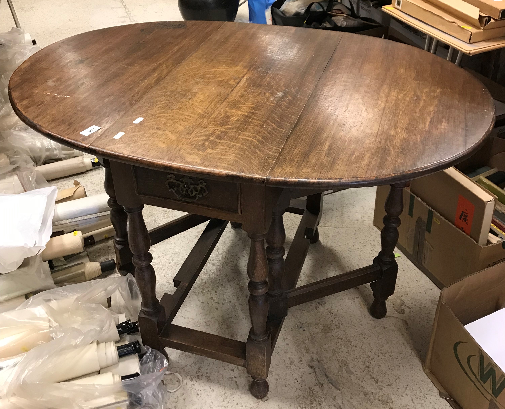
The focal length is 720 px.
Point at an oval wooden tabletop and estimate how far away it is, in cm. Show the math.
Location: (256, 102)
Edge pixels: (9, 85), (493, 120)
Size in the image = sqrt((493 - 9)**2 + (120 - 85)**2) = 485 px
Actual size ~ 126.1 cm
Distance = focal length * actual size / size in the image = 720 * 126.1 / 485 = 187.2 cm
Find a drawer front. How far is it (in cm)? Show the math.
Location: (187, 188)
Edge pixels: (135, 178), (238, 198)
Size in the image = sqrt((238 - 135)**2 + (198 - 178)**2) = 105 px
Actual size ~ 26.5 cm
Distance = focal length * actual size / size in the image = 720 * 26.5 / 105 = 181.7 cm
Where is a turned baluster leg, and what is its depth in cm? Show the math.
Location: (258, 317)
Edge pixels: (256, 235), (259, 397)
Size in the image = sqrt((259 - 256)**2 + (397 - 235)**2) = 162 px
Actual size ~ 46.1 cm
Distance = focal length * actual size / size in the image = 720 * 46.1 / 162 = 204.9 cm
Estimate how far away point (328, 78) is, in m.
1.969
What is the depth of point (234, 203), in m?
1.791
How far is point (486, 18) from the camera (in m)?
2.377
